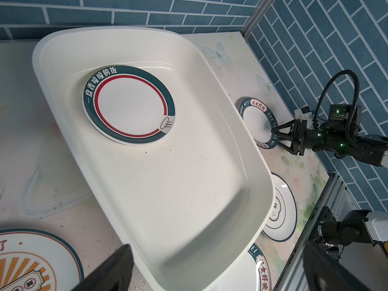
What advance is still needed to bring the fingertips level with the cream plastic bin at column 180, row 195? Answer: 23.3 cm
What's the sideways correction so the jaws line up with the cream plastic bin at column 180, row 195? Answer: left 7.5 cm
